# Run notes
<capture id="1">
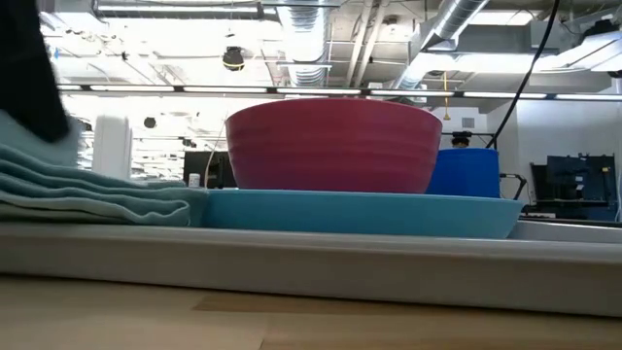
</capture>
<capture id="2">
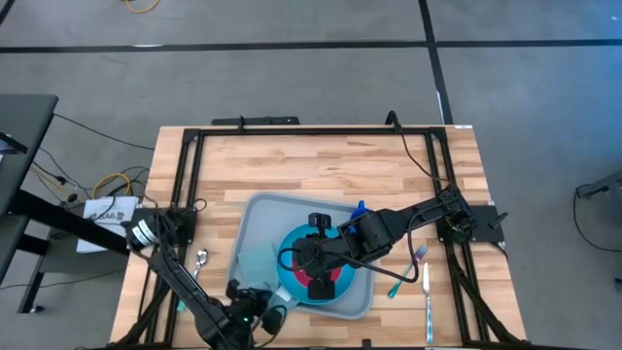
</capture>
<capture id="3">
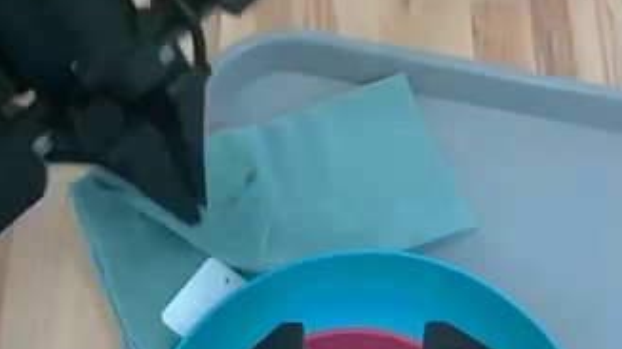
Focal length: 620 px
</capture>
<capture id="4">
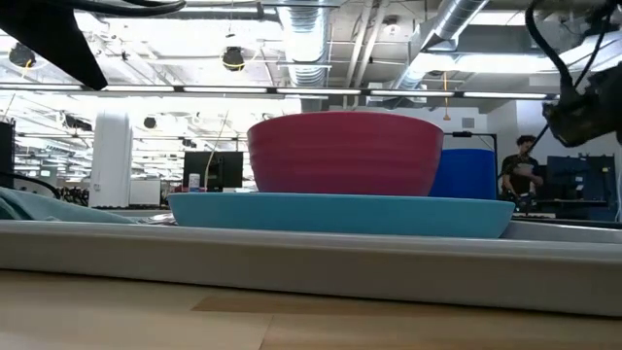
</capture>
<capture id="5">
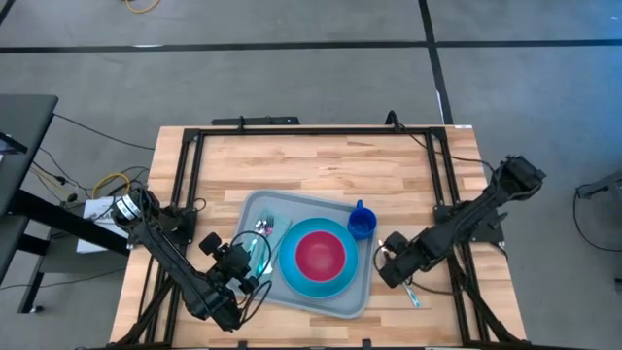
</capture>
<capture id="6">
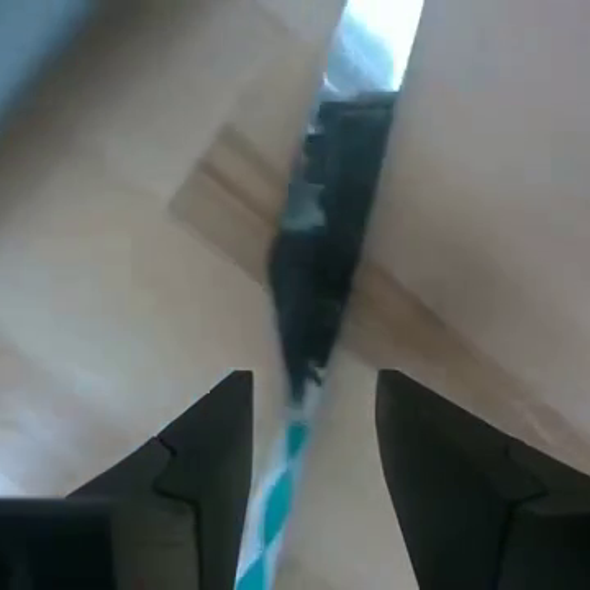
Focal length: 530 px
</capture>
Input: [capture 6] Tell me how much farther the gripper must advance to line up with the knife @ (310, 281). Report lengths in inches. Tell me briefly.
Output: Approx. 0.7 inches.
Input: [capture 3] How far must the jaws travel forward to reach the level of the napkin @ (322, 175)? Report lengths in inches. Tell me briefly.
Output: Approx. 11.2 inches.
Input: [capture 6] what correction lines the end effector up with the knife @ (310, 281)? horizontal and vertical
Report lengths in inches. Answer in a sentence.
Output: 0.0 inches to the left and 0.7 inches up should do it.
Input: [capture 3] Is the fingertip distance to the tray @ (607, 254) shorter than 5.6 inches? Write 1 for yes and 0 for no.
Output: 0
